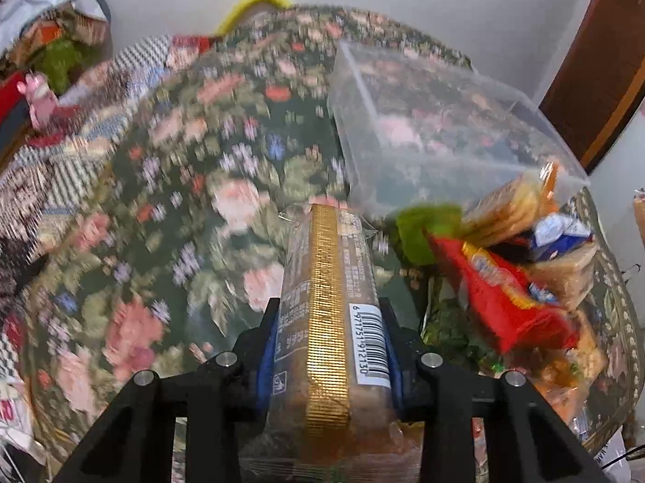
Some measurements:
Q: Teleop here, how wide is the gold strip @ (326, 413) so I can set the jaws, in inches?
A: Around 0.4 inches, I'd say.
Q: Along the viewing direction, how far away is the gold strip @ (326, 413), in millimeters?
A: Roughly 64 millimeters.
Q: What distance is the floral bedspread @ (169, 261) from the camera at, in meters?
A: The floral bedspread @ (169, 261) sits about 0.173 meters away.
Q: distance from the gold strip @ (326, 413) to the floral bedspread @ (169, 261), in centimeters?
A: ~15.8 centimeters
